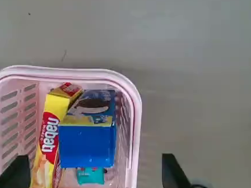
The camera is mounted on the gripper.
The blue packet at <87, 144>: still ahead of the fingertips after they advance 5 cm in the direction they face?
Answer:
Yes
For the blue packet at <87, 144>, what's the left/right correction for the gripper (cm)? No need to be exact.
Answer:
Left by 2 cm
